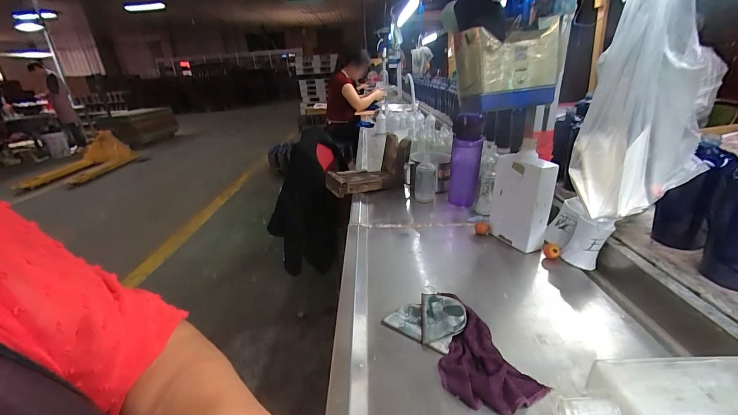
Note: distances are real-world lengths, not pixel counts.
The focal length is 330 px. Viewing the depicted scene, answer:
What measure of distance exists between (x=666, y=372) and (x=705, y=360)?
0.055 meters

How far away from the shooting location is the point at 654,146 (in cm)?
44.6

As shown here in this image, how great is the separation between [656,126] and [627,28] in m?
0.137

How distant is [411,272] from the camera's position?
0.582m

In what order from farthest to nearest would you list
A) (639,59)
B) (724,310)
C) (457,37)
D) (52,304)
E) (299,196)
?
(299,196), (457,37), (724,310), (639,59), (52,304)

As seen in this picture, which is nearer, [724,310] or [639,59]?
[639,59]

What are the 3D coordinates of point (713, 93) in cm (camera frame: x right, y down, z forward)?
(172.4, -56.8, 163.9)

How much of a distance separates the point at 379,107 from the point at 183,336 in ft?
8.745

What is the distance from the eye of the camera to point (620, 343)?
1.385ft

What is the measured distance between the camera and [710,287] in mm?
477

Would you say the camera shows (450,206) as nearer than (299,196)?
Yes

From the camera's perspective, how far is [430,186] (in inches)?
34.07

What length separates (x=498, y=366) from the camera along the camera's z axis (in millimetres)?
368

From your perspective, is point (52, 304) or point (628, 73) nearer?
point (52, 304)

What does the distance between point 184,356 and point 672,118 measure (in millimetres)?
614

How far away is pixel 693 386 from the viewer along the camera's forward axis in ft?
1.021

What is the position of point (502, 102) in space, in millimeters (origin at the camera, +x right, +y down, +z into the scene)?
(238, -188, 585)

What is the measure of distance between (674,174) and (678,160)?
2.0 centimetres

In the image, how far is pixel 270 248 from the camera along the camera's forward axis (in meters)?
1.998

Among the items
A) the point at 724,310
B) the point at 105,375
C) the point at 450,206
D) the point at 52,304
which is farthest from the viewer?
the point at 450,206

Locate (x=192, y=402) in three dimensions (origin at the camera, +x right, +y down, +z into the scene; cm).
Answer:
(-11.7, 12.9, 21.4)

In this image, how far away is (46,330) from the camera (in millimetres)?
178

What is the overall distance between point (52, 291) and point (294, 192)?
1239 millimetres
